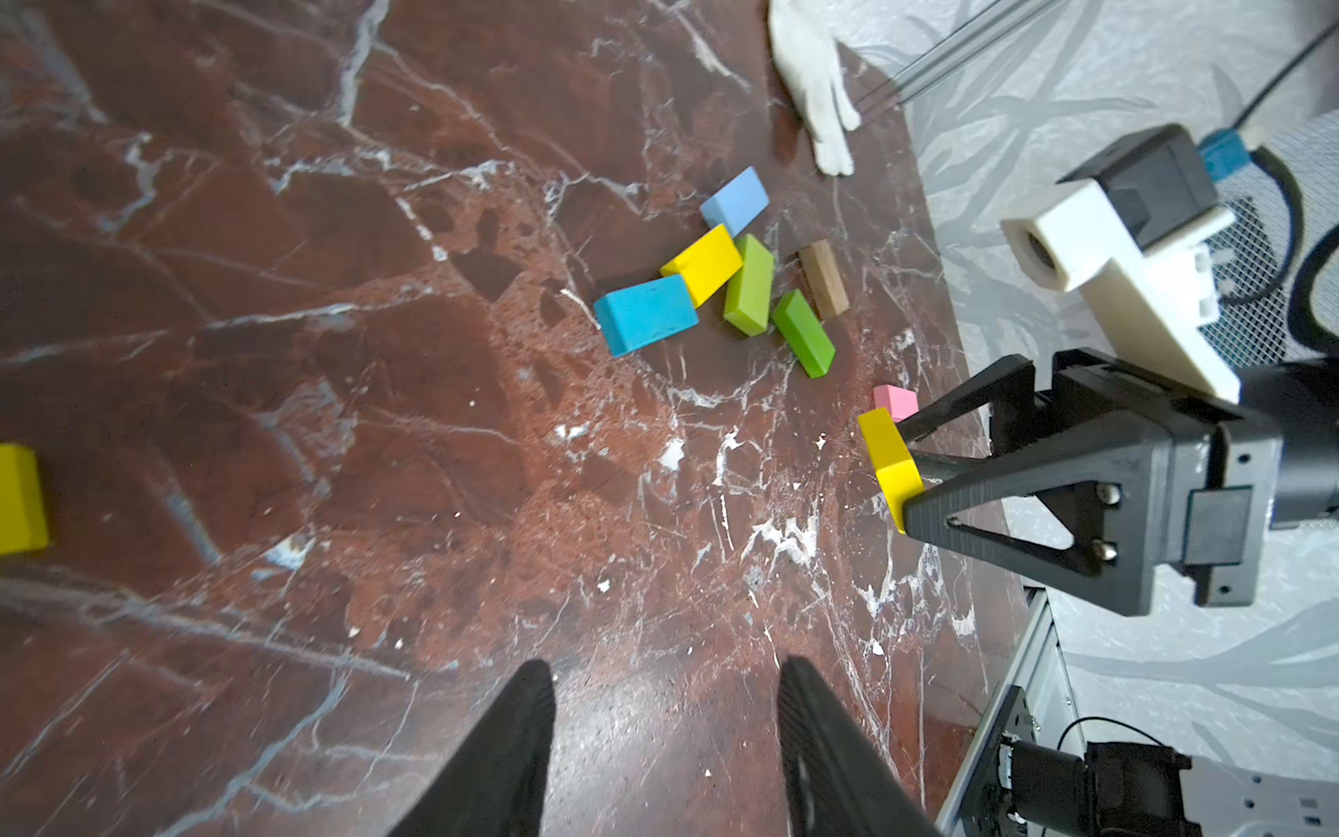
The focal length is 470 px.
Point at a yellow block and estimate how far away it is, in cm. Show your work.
Location: (708, 263)
Opposite edges: (690, 246), (720, 286)
Apparent size = sqrt((720 - 690)^2 + (286 - 246)^2) = 50 px
True size: about 3.0 cm
Depth = focal length * true size / apparent size = 470 * 3.0 / 50 = 28.2 cm
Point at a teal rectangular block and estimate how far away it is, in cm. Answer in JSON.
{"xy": [644, 312], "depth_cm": 25.4}
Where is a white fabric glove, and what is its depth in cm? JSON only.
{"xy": [806, 59], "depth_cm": 44.1}
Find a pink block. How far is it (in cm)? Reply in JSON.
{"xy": [895, 393], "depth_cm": 44.4}
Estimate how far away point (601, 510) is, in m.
0.234
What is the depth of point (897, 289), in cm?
53.1
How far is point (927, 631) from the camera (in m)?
0.437
